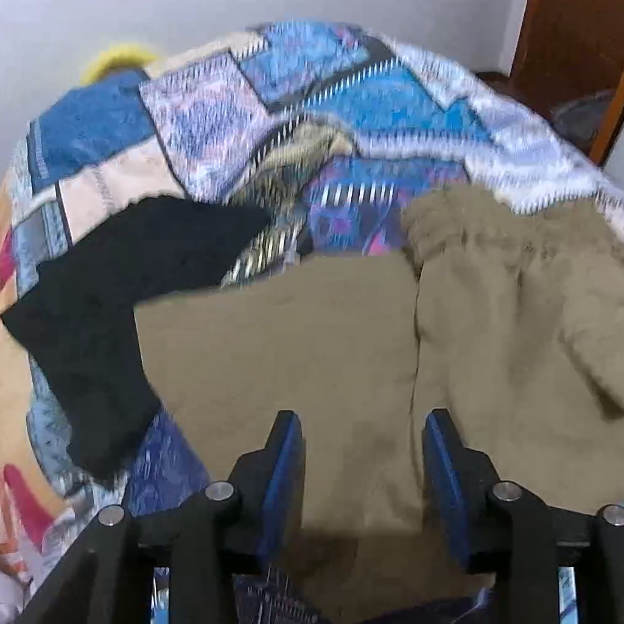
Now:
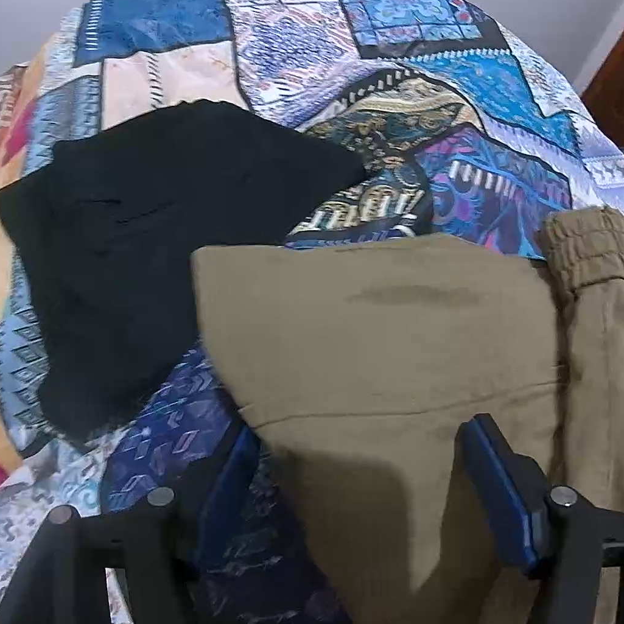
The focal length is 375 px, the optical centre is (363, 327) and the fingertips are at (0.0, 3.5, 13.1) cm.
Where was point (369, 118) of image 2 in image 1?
[270, 174]
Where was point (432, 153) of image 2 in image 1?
[314, 188]
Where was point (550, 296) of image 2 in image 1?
[412, 274]
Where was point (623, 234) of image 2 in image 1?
[459, 203]
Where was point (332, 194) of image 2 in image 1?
[245, 246]
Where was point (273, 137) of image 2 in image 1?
[203, 214]
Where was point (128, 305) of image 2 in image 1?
[120, 374]
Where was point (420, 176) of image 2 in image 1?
[305, 210]
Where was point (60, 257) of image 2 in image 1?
[64, 351]
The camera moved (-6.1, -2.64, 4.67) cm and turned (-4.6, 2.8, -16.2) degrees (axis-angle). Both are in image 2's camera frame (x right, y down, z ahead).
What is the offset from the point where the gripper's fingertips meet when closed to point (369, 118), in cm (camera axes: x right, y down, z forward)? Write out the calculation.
Match in image 1: (270, 174)
Lens distortion: too large to triangulate
Depth ≈ 26.9 cm
Right of the camera ≈ 0.4 cm
Down from the camera ≈ -16.9 cm
From the fingertips = (right, down, depth) - fingertips = (0.4, -16.9, 26.9) - (0.0, 3.5, 13.1) = (0.4, -20.4, 13.8) cm
Between the fingers? no
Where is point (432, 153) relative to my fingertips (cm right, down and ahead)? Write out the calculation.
Match in image 1: (314, 188)
Lens distortion: too large to triangulate
Depth ≈ 21.0 cm
Right of the camera ≈ 4.2 cm
Down from the camera ≈ -10.7 cm
From the fingertips = (right, down, depth) - fingertips = (4.2, -10.7, 21.0) - (0.0, 3.5, 13.1) = (4.2, -14.2, 7.9) cm
Between the fingers? no
